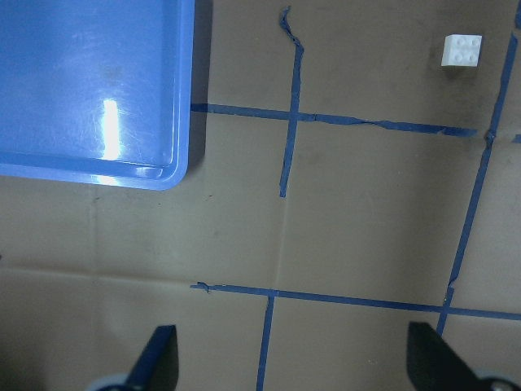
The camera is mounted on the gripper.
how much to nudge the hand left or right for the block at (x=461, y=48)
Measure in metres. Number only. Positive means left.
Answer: -0.204
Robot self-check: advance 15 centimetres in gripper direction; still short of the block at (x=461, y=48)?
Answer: yep
